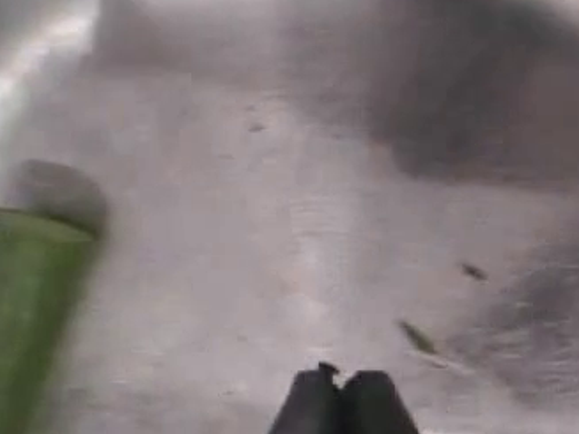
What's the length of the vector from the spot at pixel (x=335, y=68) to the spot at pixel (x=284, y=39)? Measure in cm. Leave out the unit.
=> 1.4
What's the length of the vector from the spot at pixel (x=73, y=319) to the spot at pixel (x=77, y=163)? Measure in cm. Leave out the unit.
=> 4.2
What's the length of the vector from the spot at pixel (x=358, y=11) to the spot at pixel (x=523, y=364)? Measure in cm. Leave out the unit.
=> 9.6
